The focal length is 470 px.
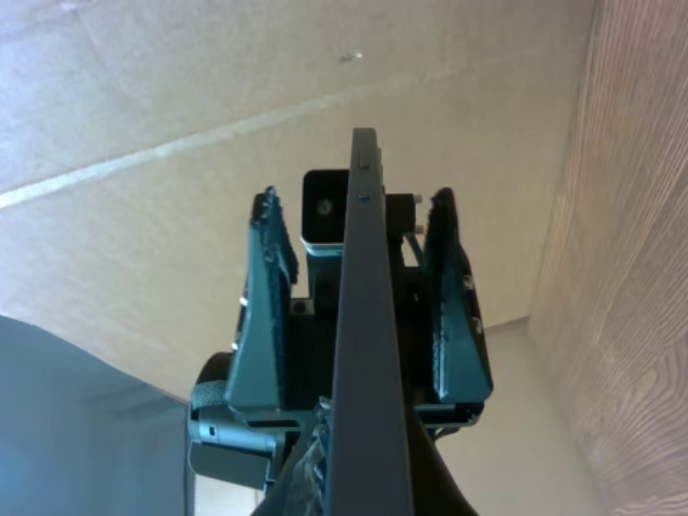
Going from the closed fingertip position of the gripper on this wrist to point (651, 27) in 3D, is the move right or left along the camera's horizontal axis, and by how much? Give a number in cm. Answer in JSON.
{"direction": "right", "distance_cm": 23.2}

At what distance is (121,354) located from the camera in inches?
31.78

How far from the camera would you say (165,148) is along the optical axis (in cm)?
46.7

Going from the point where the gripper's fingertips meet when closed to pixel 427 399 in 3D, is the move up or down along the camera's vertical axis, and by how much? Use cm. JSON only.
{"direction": "down", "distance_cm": 2.0}

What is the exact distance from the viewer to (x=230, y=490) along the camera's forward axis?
1.060m

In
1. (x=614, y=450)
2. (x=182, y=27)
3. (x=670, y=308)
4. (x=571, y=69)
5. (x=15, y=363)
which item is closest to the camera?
(x=182, y=27)

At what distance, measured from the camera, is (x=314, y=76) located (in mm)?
425

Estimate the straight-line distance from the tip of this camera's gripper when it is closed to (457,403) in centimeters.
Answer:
9.7

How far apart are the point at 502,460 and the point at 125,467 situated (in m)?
2.424

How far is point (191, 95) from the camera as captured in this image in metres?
0.423

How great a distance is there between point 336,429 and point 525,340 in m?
1.028

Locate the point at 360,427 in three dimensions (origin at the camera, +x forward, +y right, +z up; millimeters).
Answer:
(69, 3, -25)

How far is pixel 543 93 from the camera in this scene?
1.573ft

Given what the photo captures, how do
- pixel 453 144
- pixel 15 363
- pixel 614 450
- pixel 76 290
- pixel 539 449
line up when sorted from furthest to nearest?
pixel 15 363
pixel 539 449
pixel 614 450
pixel 76 290
pixel 453 144

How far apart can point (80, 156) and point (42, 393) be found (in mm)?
2476

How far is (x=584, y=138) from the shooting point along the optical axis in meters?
0.494

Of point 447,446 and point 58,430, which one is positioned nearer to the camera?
point 447,446

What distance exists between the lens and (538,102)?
1.599 feet

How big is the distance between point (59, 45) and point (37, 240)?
0.854ft

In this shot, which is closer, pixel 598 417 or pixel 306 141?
pixel 306 141

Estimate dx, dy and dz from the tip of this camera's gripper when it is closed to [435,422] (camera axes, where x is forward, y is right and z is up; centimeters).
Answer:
(9.0, 3.0, -3.2)

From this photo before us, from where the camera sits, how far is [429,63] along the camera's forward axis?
1.415 ft

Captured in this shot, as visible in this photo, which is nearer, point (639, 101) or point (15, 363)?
point (639, 101)

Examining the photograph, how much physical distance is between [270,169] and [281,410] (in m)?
0.372

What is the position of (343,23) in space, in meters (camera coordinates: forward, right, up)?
(0.388, 0.000, 0.196)

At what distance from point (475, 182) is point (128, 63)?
39.5 centimetres

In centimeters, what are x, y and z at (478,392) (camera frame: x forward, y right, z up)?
(16.9, 5.0, -5.0)
